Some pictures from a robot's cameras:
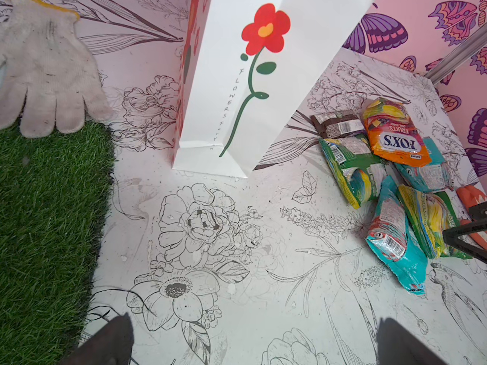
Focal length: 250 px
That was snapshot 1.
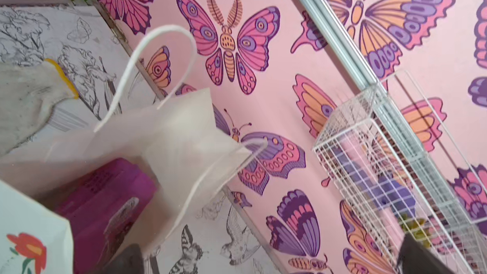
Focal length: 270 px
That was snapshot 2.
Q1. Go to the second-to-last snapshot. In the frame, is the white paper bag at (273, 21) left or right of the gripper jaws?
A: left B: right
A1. B

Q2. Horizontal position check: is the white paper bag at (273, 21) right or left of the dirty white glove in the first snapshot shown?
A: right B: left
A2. A

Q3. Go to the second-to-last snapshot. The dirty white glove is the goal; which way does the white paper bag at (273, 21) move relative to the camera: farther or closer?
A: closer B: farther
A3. B

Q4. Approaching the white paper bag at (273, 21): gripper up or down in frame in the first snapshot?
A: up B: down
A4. A

